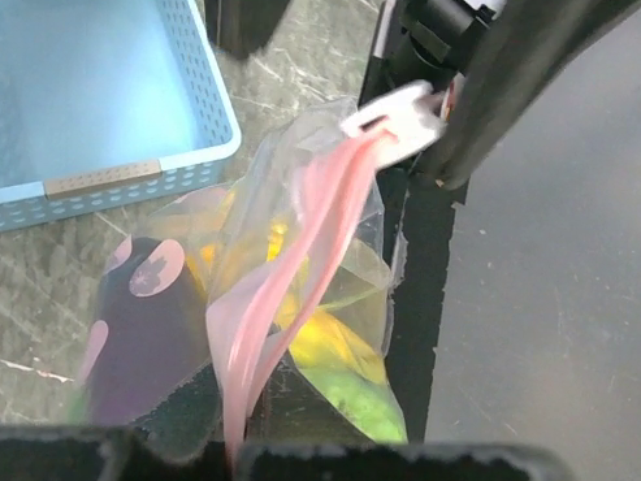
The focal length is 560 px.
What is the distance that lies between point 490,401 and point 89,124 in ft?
1.390

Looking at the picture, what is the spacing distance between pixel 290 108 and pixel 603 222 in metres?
0.345

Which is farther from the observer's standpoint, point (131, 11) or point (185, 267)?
point (131, 11)

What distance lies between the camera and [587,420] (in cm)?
51.6

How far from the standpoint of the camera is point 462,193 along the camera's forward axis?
22.12 inches

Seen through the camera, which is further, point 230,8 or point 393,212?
point 393,212

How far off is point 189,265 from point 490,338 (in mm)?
383

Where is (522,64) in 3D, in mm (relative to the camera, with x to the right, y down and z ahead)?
(27, -24, 80)

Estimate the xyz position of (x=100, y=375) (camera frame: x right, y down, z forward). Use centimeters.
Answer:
(-7.1, 4.3, 17.5)

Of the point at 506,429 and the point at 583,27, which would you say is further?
the point at 506,429

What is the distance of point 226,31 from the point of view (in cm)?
10.2

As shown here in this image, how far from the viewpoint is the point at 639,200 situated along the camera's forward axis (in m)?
0.626

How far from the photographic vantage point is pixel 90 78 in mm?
490

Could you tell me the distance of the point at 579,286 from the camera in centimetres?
56.4

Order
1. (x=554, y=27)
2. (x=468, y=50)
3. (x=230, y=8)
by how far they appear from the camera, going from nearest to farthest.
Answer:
(x=554, y=27)
(x=230, y=8)
(x=468, y=50)

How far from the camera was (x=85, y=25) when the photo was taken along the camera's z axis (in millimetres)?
507

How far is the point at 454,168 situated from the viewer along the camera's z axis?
0.311 ft

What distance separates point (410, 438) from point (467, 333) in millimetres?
111

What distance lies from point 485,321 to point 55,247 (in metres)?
0.378

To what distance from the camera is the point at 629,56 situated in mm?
703

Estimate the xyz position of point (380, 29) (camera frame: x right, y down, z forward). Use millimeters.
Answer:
(62, -224, 611)

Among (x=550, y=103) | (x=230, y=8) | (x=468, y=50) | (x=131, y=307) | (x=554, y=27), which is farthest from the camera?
(x=550, y=103)

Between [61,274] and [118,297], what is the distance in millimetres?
261
